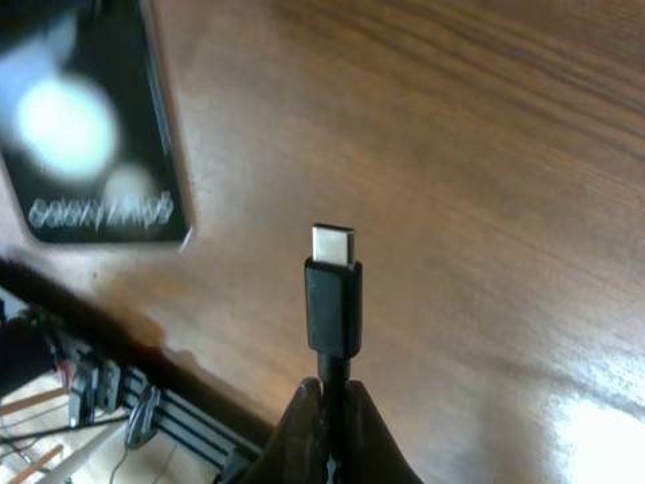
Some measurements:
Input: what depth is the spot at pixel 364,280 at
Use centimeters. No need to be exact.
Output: 31 centimeters from the camera.
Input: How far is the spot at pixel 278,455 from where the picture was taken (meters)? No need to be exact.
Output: Estimated at 0.06 meters.
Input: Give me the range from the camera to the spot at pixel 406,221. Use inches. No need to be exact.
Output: 11 inches or so.
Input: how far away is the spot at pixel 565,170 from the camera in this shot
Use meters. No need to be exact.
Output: Roughly 0.24 meters.
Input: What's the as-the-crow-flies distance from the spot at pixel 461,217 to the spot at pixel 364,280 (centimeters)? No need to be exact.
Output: It comes to 8 centimeters.
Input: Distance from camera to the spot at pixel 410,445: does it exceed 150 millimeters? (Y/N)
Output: Y.
